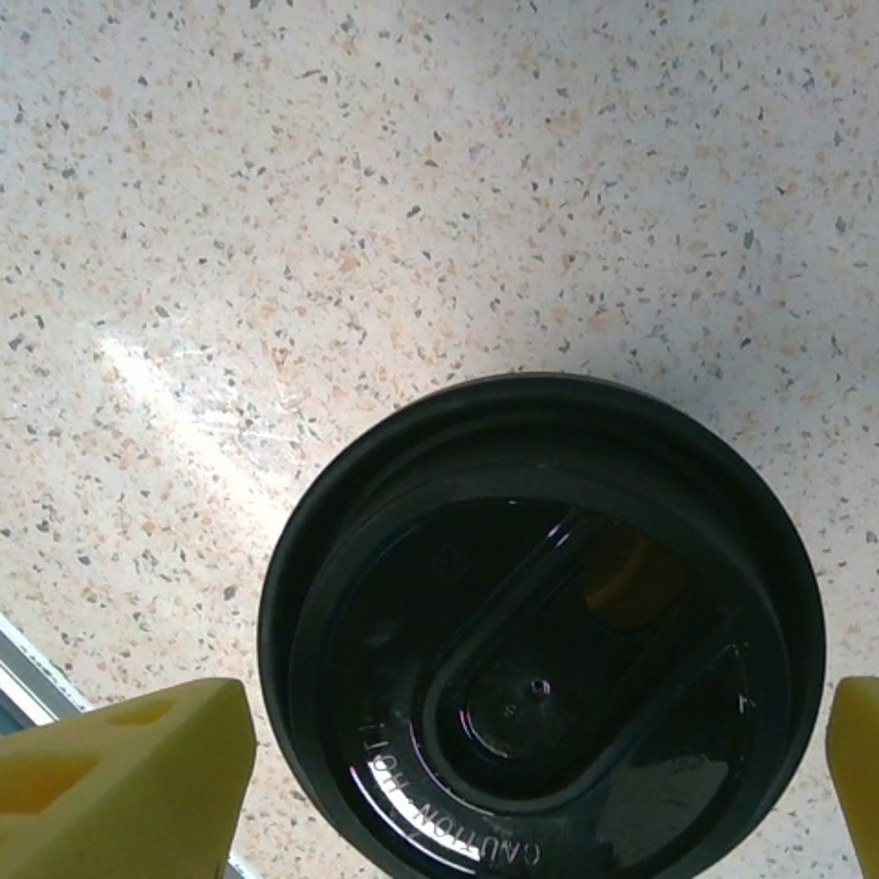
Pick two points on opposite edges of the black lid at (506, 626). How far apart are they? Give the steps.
Actual size ≈ 8.4 cm
Opposite edges: (260, 626), (821, 626)
Size in the image = 821 - 260 = 561 px
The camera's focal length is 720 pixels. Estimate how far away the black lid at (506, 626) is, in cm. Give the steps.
Distance = focal length · actual size / size in the image = 720 · 8.4 / 561 = 10.8 cm
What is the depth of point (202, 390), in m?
0.22
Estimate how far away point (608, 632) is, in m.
0.10
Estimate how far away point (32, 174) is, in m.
0.21
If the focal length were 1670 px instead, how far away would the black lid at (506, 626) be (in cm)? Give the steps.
Distance = focal length · actual size / size in the image = 1670 · 8.4 / 561 = 25.0 cm
